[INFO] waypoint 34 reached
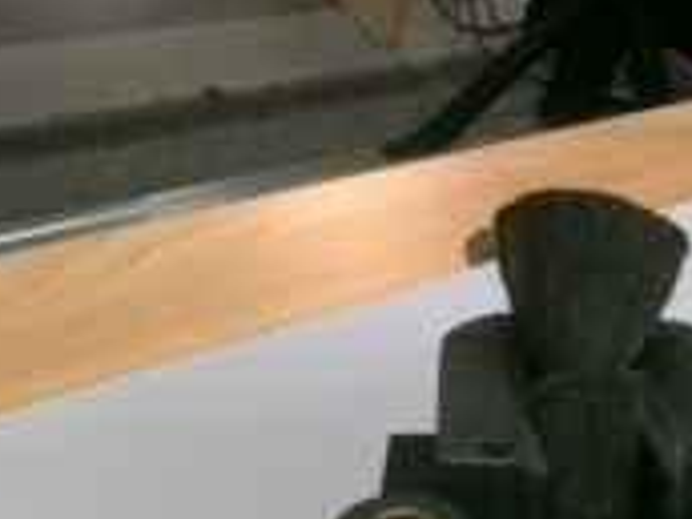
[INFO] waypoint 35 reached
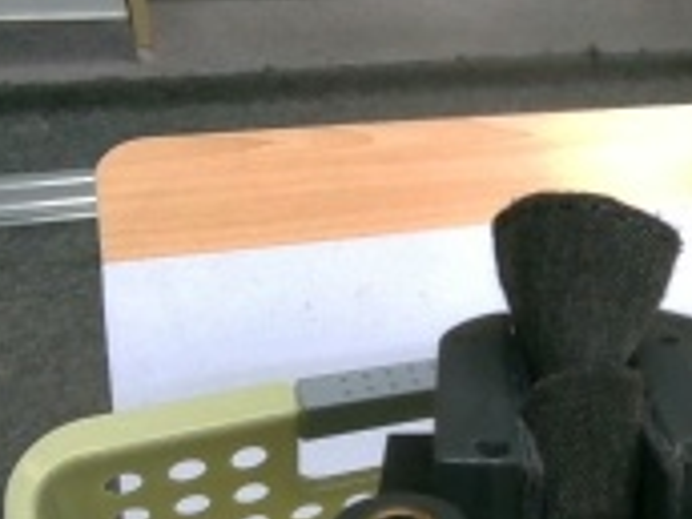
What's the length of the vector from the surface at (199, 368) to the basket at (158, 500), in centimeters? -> ~10.1 cm.
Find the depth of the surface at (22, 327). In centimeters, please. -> ~108.3 cm.
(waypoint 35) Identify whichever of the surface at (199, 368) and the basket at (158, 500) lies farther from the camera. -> The surface at (199, 368).
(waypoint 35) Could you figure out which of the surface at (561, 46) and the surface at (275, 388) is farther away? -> The surface at (561, 46).
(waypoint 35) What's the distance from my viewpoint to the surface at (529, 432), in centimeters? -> ~8.5 cm.
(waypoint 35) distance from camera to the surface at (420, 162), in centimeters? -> ~44.1 cm.
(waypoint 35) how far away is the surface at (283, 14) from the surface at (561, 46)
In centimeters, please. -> ~49.6 cm.
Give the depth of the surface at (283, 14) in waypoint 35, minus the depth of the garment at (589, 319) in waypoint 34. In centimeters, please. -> 148.0 cm.
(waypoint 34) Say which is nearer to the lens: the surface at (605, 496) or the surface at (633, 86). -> The surface at (605, 496).
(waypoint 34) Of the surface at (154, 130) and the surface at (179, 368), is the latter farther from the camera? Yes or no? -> No.
